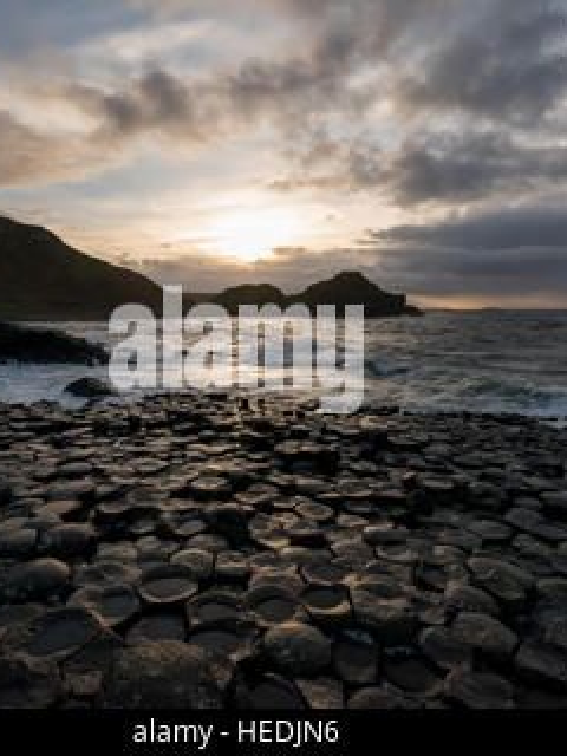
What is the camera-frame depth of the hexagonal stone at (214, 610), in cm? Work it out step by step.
Edge pixels: (185, 613), (242, 603)
Actual span across the view: about 40.5 cm
Apparent span = sqrt((242 - 185)^2 + (613 - 603)^2) = 58 px
Focal length: about 450 px
Depth = focal length * actual span / apparent span = 450 * 40.5 / 58 = 314.2 cm
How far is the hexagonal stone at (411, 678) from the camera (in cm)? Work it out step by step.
Edge pixels: (385, 661), (437, 692)
Actual span across the view: about 35.0 cm
Apparent span = sqrt((437 - 385)^2 + (692 - 661)^2) = 61 px
Depth = focal length * actual span / apparent span = 450 * 35.0 / 61 = 258.2 cm
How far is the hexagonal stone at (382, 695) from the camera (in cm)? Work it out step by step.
Edge pixels: (347, 701), (409, 701)
Actual span across the view: about 33.4 cm
Apparent span = 409 - 347 = 62 px
Depth = focal length * actual span / apparent span = 450 * 33.4 / 62 = 242.4 cm
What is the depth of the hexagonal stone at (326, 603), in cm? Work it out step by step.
Edge pixels: (302, 606), (352, 606)
Actual span across the view: about 35.9 cm
Apparent span = 352 - 302 = 50 px
Depth = focal length * actual span / apparent span = 450 * 35.9 / 50 = 323.1 cm
